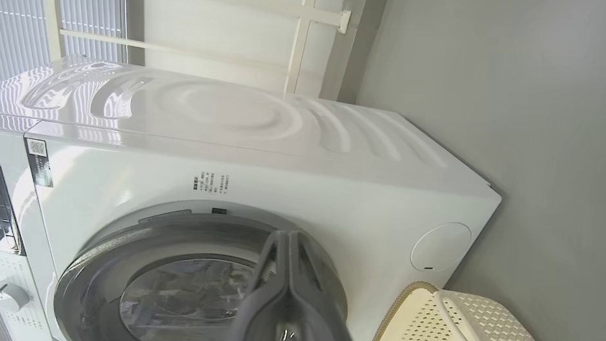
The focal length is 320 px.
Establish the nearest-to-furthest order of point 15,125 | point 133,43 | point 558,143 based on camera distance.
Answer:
point 15,125
point 558,143
point 133,43

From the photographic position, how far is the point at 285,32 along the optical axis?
1140 mm

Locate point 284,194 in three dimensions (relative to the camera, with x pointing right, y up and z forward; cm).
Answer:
(-2.4, -3.3, 43.0)

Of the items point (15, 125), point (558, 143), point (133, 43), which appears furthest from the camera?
point (133, 43)

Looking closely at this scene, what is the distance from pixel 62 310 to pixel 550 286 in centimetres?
66.3

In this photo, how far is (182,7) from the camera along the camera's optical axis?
105.9 cm

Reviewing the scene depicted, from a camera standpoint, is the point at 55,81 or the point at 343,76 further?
the point at 343,76

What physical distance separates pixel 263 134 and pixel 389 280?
0.326m

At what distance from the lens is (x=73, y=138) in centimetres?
35.9

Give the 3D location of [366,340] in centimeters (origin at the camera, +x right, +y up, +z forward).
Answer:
(12.6, -33.7, 62.2)

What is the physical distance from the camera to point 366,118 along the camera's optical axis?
701mm

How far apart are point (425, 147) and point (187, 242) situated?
459 mm

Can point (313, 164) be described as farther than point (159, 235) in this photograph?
Yes

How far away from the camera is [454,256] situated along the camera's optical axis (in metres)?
0.541

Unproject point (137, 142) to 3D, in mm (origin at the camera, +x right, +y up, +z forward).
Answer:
(-208, 35, 388)

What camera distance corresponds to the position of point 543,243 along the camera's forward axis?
44.6 centimetres

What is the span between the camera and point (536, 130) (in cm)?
48.5

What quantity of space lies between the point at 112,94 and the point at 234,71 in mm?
708

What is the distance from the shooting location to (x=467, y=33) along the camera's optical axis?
0.669 m

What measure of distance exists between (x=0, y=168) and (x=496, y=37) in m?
0.784

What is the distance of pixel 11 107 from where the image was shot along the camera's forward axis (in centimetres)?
38.8

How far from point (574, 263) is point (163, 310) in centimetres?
59.2

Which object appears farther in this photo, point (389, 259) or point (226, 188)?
point (389, 259)
